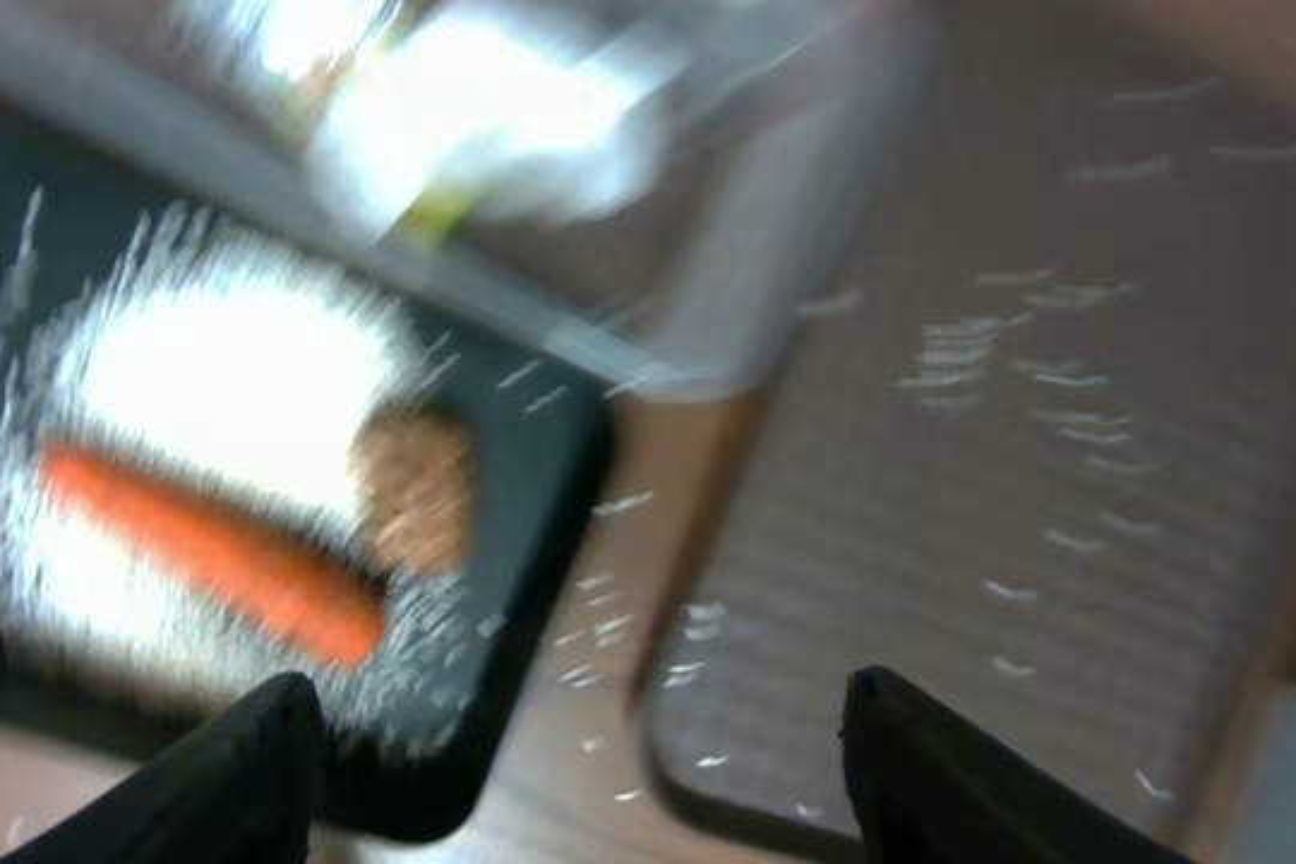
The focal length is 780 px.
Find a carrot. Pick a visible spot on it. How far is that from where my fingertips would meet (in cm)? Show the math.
Where the fingertips would meet: pixel (573, 708), depth: about 9.5 cm
Carrot: pixel (222, 550), depth: about 29.0 cm
Ahead = object depth - fingertip depth = 29.0 - 9.5 = 19.5 cm
Right of the fingertips: about -13.3 cm
Down from the fingertips: about 1.0 cm
Straight-line distance = sqrt(ahead^2 + right^2 + down^2) = sqrt(19.5^2 + (-13.3)^2 + 1.0^2) = 23.6 cm
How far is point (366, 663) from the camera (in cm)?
30.6
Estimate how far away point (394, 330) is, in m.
0.300
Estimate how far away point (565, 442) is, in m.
0.317
